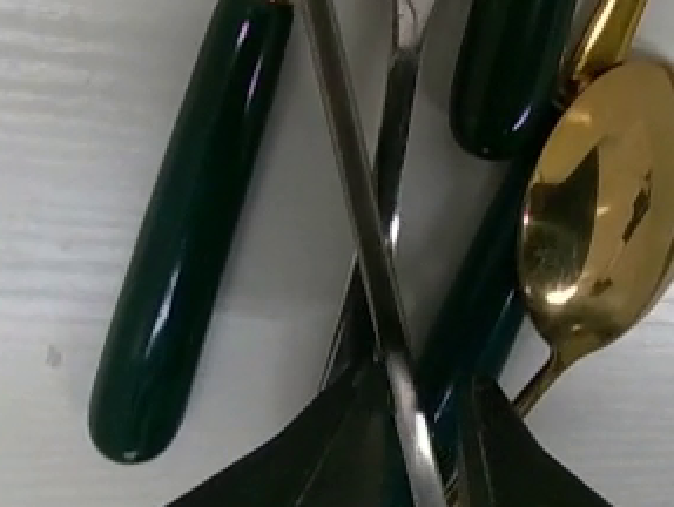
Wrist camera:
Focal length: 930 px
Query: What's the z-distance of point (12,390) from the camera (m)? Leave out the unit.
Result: 0.162
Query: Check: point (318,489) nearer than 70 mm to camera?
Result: no
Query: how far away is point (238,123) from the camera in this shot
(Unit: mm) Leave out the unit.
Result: 134
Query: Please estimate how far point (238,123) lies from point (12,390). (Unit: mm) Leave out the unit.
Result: 64
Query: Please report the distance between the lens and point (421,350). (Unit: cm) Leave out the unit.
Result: 15.7
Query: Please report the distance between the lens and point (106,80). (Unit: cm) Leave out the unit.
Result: 13.8
